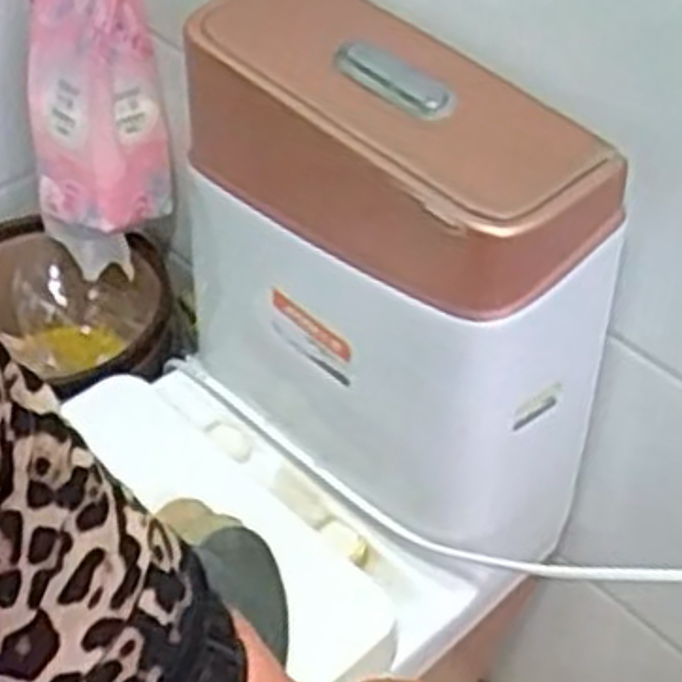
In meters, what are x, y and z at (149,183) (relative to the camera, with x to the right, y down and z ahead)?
(-0.209, -0.174, 1.356)

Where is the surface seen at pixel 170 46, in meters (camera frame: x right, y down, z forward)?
(-0.172, -0.299, 1.240)

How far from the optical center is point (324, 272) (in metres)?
1.033

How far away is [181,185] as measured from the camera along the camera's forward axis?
1.362 metres

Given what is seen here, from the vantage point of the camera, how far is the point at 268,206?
921 mm

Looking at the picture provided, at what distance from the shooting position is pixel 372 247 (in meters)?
0.853

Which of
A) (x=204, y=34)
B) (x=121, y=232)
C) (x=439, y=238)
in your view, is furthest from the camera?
(x=121, y=232)

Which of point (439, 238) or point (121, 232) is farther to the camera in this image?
point (121, 232)

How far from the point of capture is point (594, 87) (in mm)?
853

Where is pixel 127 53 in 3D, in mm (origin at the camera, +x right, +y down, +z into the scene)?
(-221, -298, 1271)

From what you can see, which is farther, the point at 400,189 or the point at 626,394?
the point at 626,394

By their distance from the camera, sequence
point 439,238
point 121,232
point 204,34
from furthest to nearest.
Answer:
point 121,232 > point 204,34 > point 439,238

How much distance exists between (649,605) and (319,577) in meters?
0.324

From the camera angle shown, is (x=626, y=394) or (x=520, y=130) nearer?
(x=520, y=130)

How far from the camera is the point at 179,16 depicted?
1.211 m

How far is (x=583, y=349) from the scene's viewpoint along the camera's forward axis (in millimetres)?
911

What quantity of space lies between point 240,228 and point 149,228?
13.64 inches

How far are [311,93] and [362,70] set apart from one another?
44 mm

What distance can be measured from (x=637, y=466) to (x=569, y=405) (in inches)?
4.37

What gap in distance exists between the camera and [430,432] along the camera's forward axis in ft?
3.271

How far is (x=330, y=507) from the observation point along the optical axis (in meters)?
1.083

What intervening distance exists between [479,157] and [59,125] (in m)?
0.618

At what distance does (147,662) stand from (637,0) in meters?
0.568
